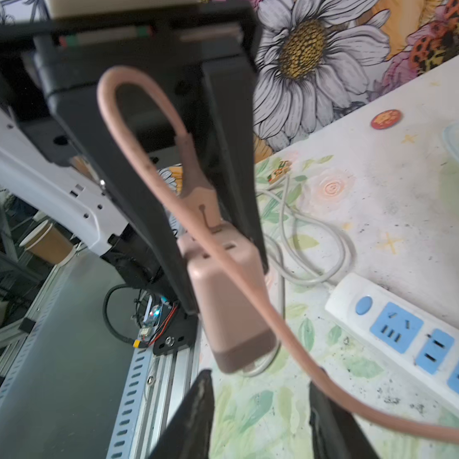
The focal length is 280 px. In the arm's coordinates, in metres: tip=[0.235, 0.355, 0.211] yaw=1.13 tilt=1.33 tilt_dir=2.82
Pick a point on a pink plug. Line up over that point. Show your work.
Pink plug: pixel (228, 301)
Going straight down, the gripper lands: below the image
Offset right in the image ≈ -0.002 m
Offset up in the image ≈ 0.021 m
Image right, in the arm's axes = (cos(yaw), sin(yaw)) = (cos(1.13), sin(1.13)) = (0.427, 0.904)
Image up, in the arm's axes = (-sin(yaw), cos(yaw)) = (-0.904, 0.427)
Move = offset right × image right + offset up × image up = -0.002 × (0.427, 0.904) + 0.021 × (-0.904, 0.427) = (-0.020, 0.007) m
Goal = tip + move = (0.235, 0.355) + (-0.020, 0.007) = (0.215, 0.362) m
Length of the move = √((-0.020)² + 0.007²) = 0.021 m
Lined up before the move (within 0.02 m)? 0.021 ≥ 0.02, so no
